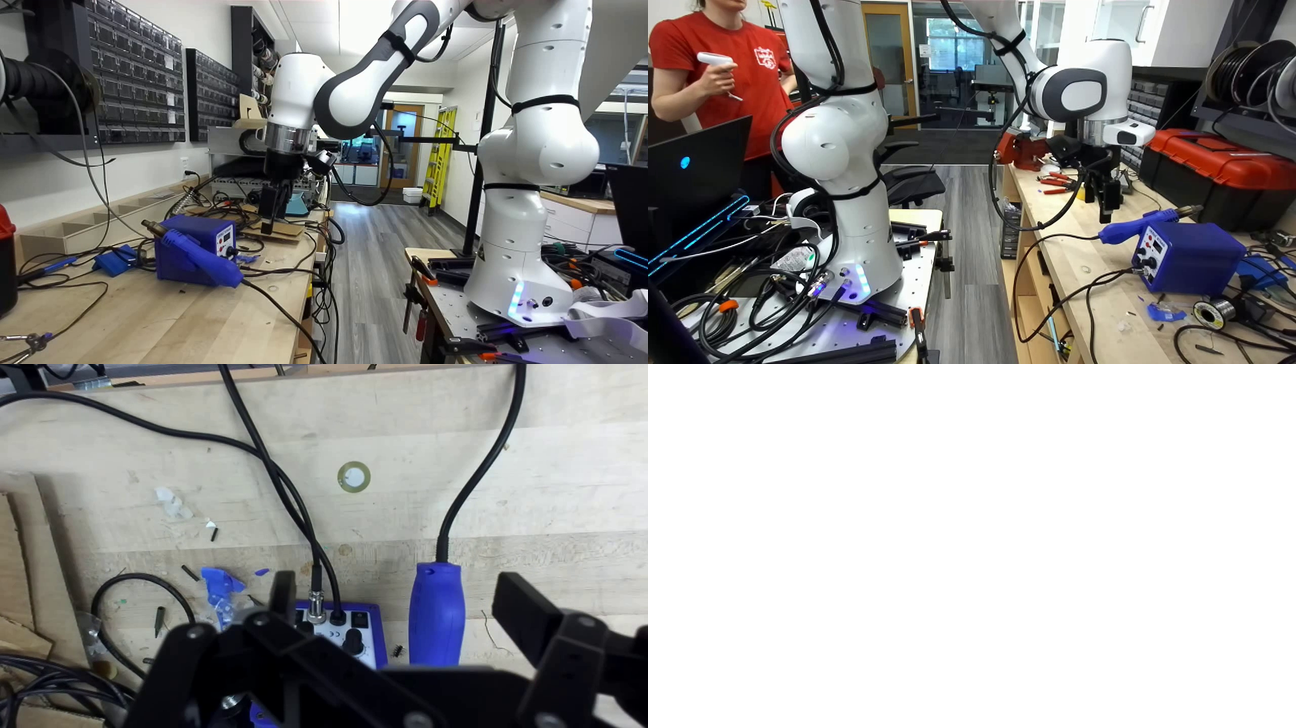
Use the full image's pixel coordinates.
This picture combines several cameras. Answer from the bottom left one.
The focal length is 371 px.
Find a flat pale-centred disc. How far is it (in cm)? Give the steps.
Location: (354, 477)
Opposite edges: (337, 477), (370, 477)
Size in the image = 370 - 337 = 33 px
True size: about 2.7 cm
Distance = focal length * true size / size in the image = 371 * 2.7 / 33 = 30.4 cm
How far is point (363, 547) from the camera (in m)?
0.336
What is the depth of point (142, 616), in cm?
38.6
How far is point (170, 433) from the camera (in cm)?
28.8
